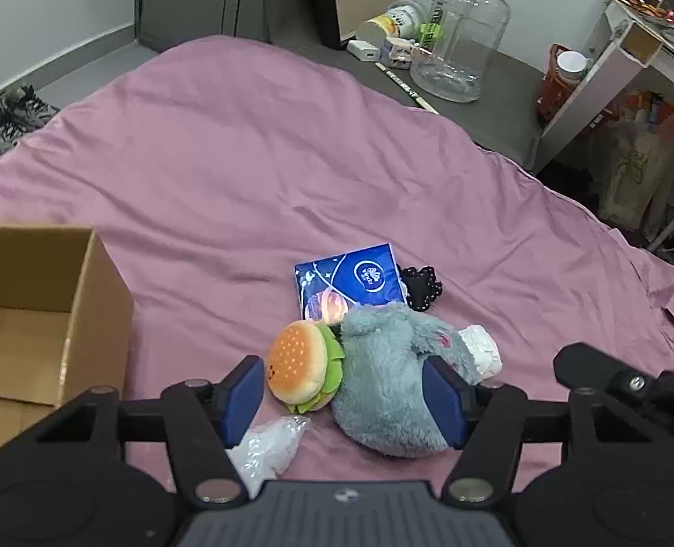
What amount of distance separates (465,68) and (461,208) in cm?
30.6

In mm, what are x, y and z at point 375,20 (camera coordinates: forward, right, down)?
(649, 65, -434)

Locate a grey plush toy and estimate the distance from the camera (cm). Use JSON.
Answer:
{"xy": [385, 391], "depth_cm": 22.8}

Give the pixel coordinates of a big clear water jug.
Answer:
(466, 38)

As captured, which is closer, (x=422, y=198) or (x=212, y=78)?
(x=422, y=198)

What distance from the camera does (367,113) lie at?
0.461 metres

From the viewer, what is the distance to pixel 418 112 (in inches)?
19.63

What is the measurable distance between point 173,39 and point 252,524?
1624 millimetres

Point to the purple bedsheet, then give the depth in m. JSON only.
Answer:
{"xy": [234, 154], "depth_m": 0.395}

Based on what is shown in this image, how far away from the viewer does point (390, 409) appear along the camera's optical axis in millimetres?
225

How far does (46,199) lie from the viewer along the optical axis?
1.056 ft

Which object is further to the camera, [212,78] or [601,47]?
[601,47]

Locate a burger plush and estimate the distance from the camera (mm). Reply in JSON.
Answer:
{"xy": [301, 368], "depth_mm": 256}

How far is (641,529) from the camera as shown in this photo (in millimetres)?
43

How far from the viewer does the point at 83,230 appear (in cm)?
20.7

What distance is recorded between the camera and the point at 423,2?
776 millimetres

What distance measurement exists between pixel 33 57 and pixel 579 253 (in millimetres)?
1561

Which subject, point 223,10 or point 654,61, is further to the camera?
point 223,10

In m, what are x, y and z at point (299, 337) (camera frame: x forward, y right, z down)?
(0.271, -0.023, 0.040)

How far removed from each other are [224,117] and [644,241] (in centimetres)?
82.4

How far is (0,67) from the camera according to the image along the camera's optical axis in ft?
3.050

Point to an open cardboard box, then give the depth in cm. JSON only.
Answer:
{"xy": [106, 293], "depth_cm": 22.1}

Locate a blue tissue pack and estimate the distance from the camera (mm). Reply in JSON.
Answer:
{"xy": [350, 278], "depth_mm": 307}
